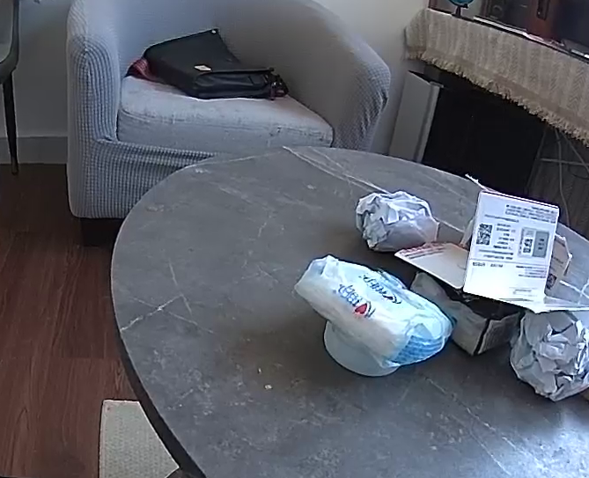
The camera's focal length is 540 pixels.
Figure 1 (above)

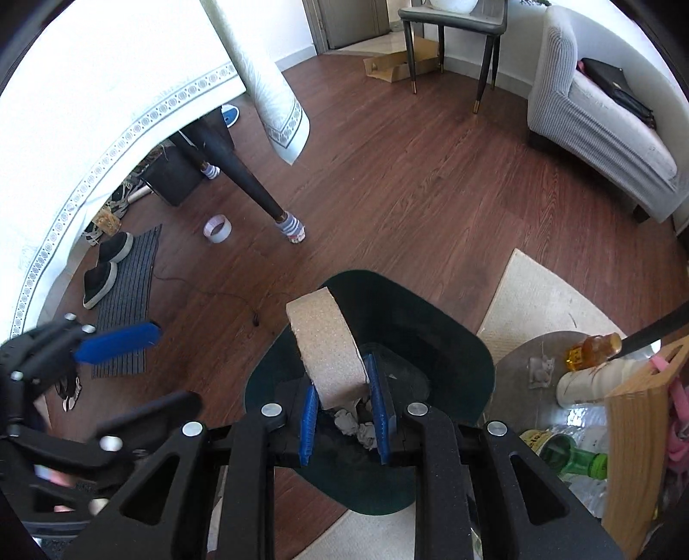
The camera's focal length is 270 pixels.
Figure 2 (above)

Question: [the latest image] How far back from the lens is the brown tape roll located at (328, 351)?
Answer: About 9.6 cm from the camera.

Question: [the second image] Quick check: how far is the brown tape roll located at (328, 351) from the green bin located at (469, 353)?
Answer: Just about 23.0 cm.

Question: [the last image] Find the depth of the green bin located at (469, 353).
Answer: About 26.7 cm.

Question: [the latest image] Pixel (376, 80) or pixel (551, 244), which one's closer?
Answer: It looks like pixel (551, 244) is nearer.

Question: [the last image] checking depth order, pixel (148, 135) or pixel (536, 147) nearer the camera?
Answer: pixel (148, 135)

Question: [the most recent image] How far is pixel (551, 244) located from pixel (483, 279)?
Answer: approx 26.8 cm

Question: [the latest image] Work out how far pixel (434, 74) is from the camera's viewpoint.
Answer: Roughly 101.4 cm from the viewpoint.

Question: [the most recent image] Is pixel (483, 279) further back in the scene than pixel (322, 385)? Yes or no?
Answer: Yes.

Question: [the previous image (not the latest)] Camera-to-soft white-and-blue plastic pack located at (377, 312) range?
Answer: Roughly 21.6 cm from the viewpoint.

